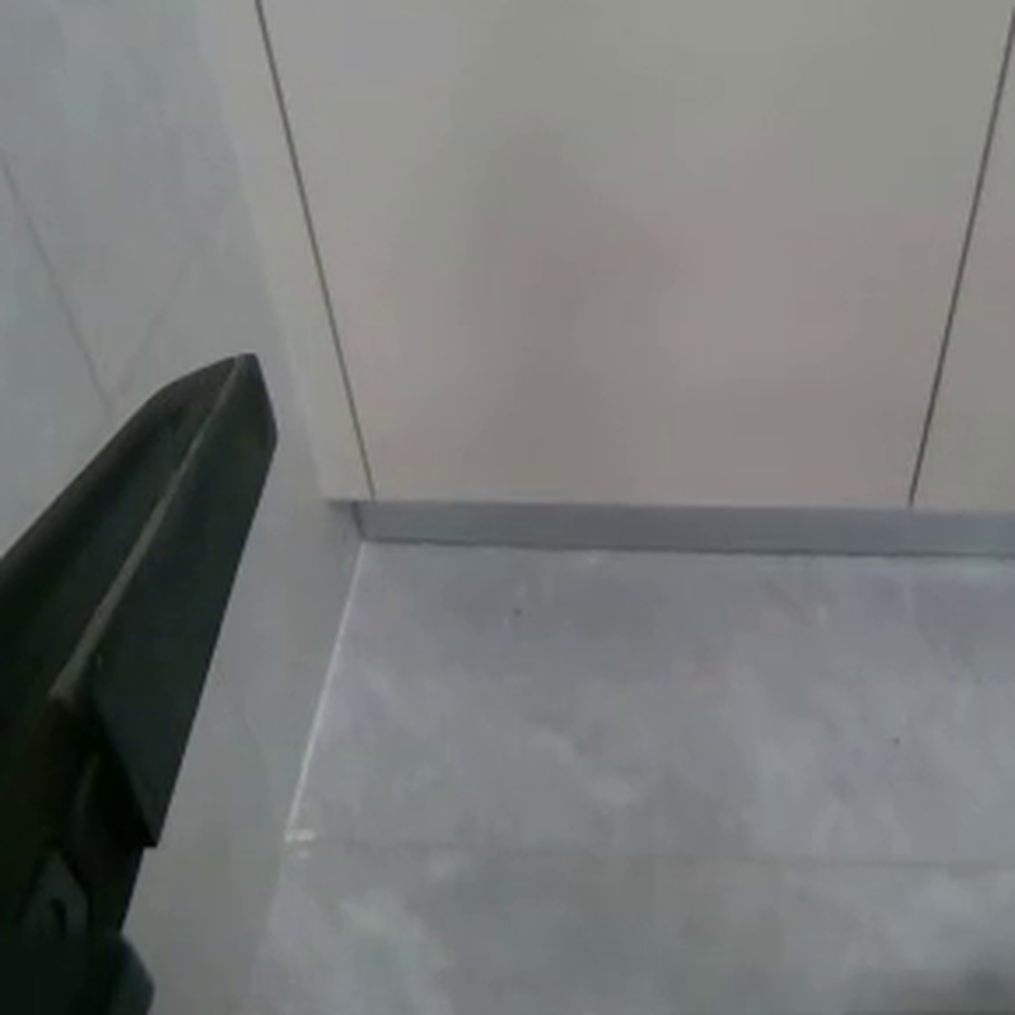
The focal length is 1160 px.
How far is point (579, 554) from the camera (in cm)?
95.8
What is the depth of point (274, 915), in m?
0.749
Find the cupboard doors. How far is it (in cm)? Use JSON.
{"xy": [656, 106], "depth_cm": 62.6}
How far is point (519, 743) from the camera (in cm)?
84.2
